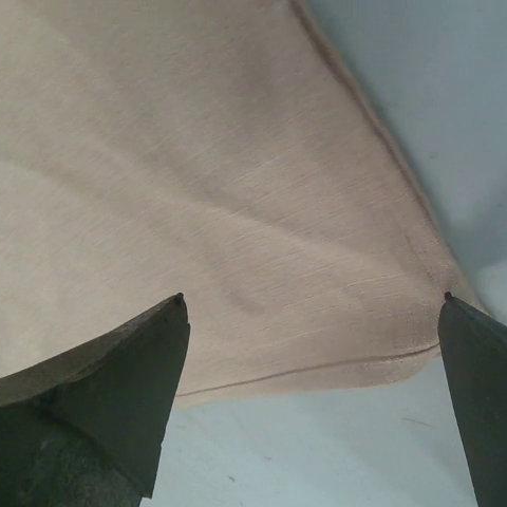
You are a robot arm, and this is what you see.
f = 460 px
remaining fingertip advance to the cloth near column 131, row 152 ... 5 cm.
